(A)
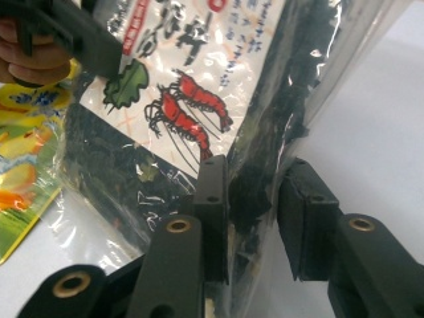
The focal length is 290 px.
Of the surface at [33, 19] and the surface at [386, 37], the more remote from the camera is the surface at [386, 37].
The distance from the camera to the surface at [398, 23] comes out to 264 mm.
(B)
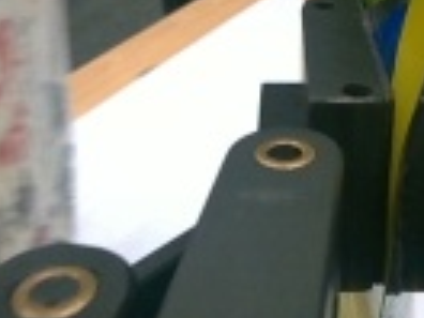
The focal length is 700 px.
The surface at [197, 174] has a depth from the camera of 461 mm.
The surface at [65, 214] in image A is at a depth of 184 mm.
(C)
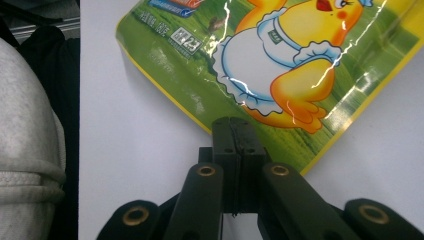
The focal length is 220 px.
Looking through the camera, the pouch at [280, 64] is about 105 mm away.
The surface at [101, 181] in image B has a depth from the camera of 471 mm.
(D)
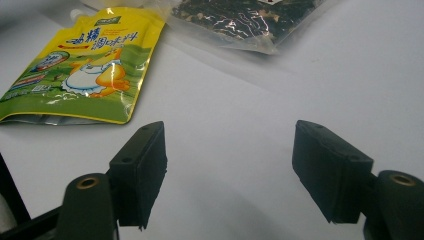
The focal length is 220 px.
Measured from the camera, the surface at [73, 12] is 301 mm away.
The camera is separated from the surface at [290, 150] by 155 mm.
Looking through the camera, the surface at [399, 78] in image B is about 87 mm away.
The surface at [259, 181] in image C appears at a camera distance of 69 mm.
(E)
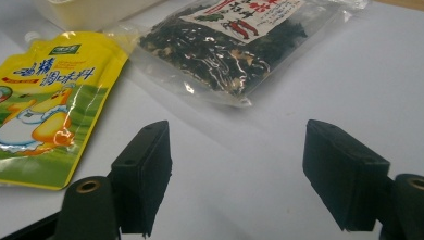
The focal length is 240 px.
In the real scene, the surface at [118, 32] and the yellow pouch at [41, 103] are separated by 150 mm, point to point.
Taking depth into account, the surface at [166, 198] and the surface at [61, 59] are 200 mm apart.
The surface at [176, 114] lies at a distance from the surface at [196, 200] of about 82 mm.
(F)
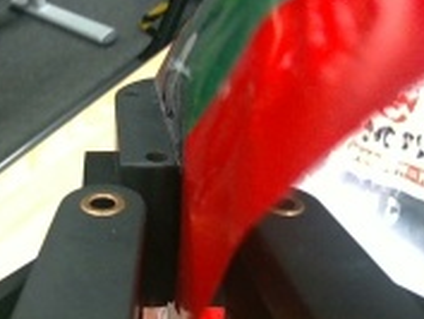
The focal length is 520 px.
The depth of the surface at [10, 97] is 1478 mm.
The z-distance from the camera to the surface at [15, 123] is 1393 mm.
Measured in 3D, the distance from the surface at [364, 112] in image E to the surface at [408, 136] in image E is 35 mm.
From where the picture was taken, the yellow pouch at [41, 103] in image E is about 210 mm away.
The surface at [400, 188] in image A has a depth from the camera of 151 mm.
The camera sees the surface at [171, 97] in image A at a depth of 137 mm.
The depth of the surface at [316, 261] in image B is 63 mm.
